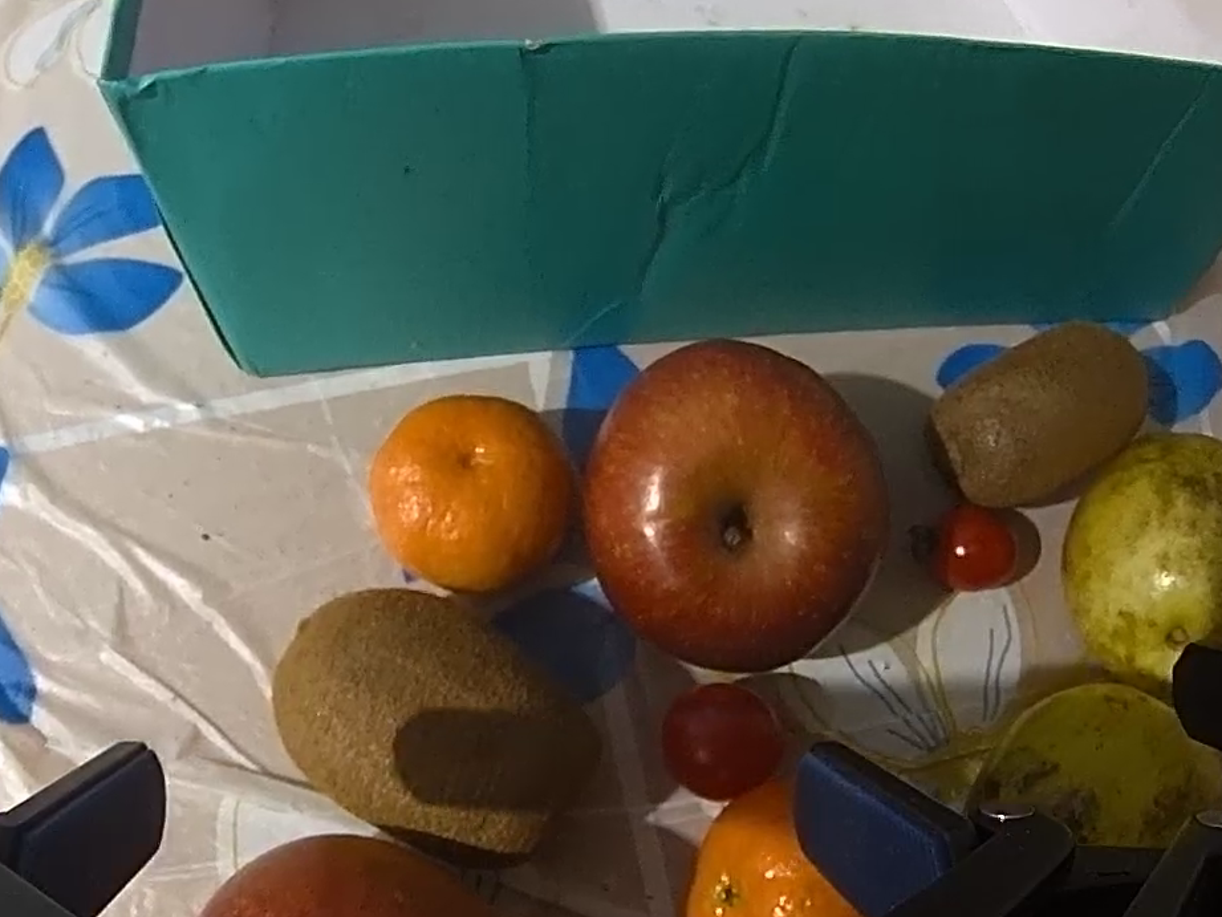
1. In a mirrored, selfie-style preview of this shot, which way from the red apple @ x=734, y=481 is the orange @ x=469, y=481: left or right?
Right
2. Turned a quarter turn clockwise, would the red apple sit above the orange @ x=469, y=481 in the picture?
No
